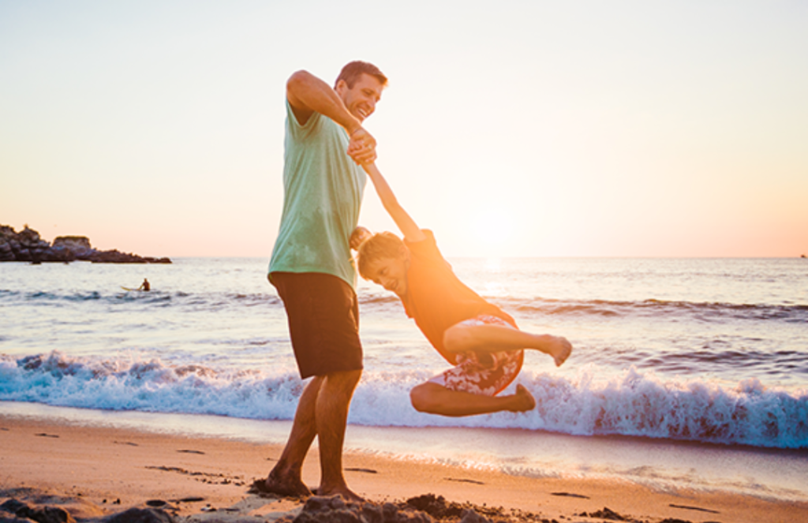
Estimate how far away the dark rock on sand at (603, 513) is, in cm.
365.2
